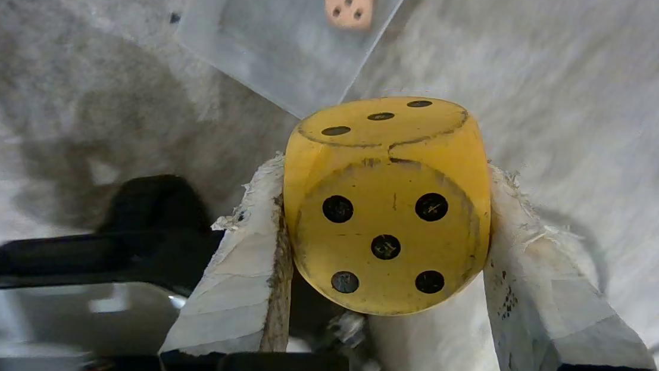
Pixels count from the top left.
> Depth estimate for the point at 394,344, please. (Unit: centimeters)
Approx. 68.2 centimeters.
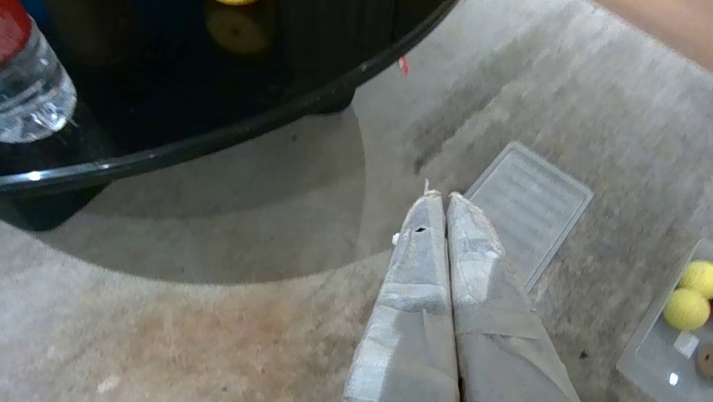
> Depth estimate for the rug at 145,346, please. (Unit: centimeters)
Approx. 69.1 centimeters.
